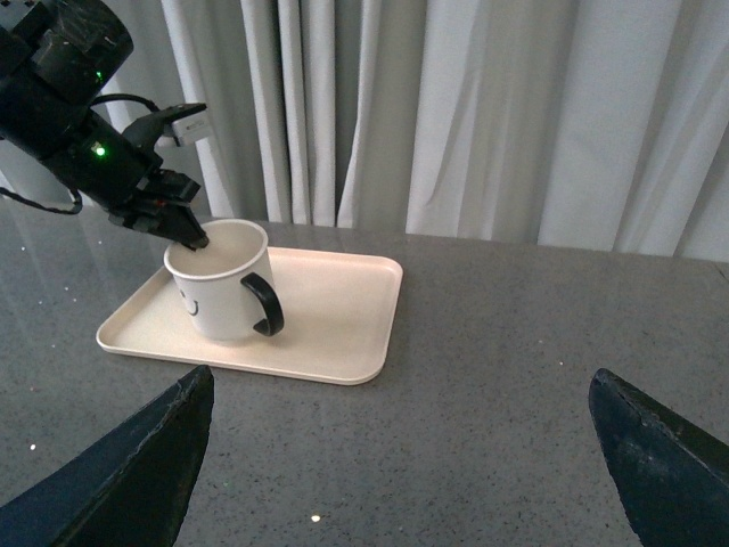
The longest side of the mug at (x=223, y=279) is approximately 122 mm.
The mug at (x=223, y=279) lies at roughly 405 mm from the camera.
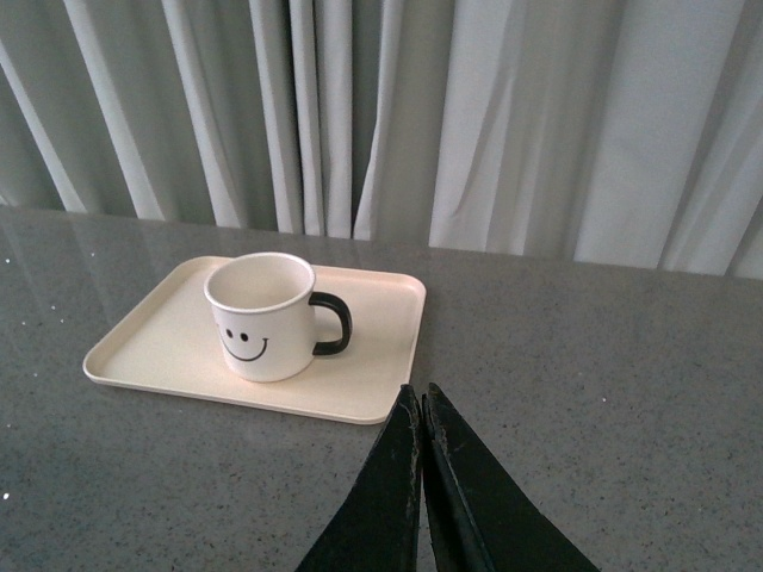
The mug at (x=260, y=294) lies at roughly 467 mm from the camera.
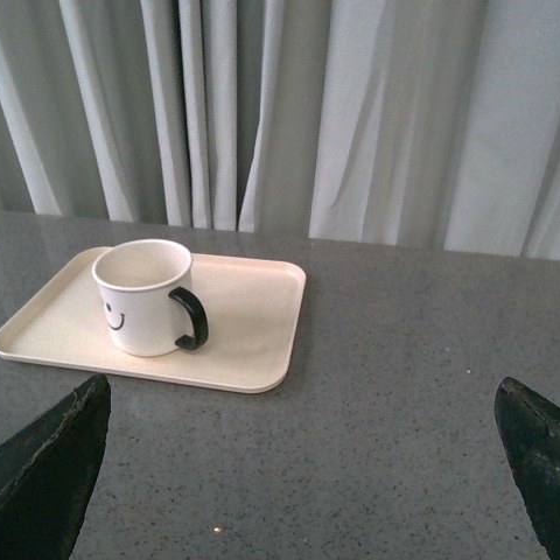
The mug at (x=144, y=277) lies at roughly 498 mm from the camera.
